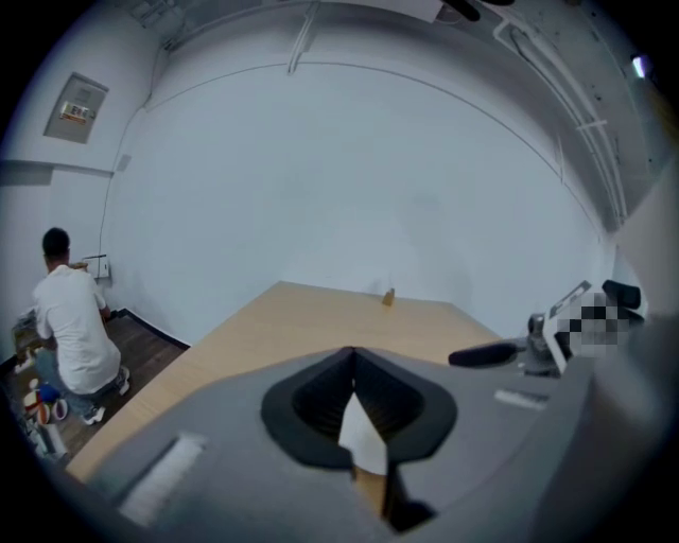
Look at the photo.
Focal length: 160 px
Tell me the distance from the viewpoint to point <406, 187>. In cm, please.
Roughly 69.2 cm
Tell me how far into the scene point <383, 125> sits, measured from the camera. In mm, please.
Roughly 621 mm
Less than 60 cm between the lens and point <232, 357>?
Yep
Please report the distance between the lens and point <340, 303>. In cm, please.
Roughly 62.6 cm
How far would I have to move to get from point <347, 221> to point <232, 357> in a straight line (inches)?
Roughly 26.0 in
